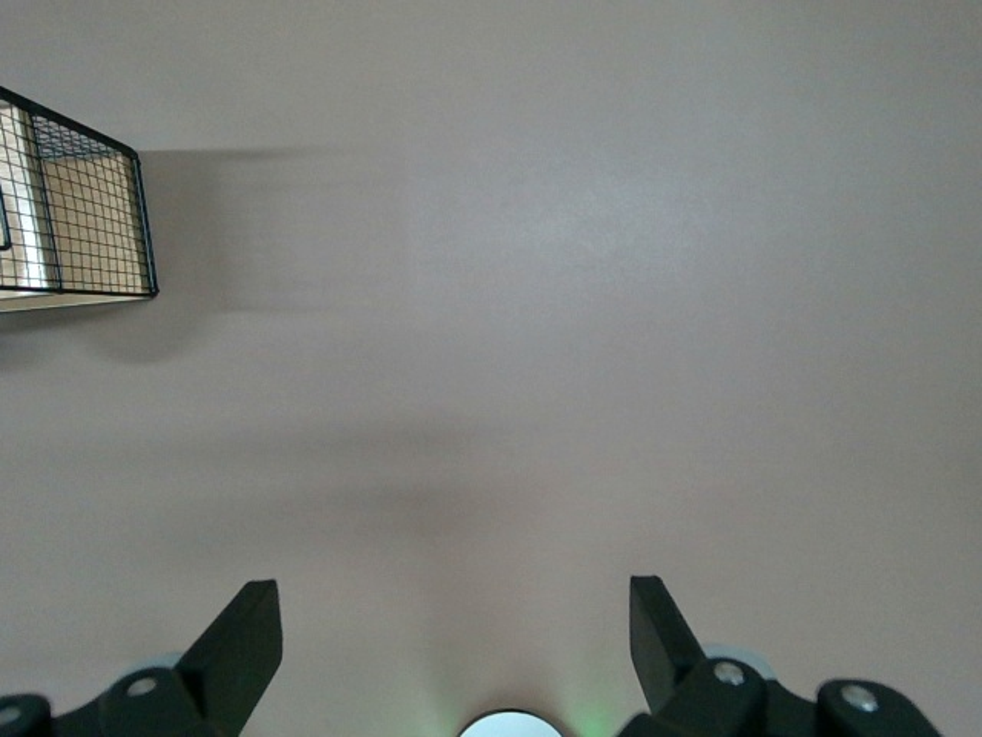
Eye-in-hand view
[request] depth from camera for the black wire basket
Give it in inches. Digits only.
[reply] 20.9
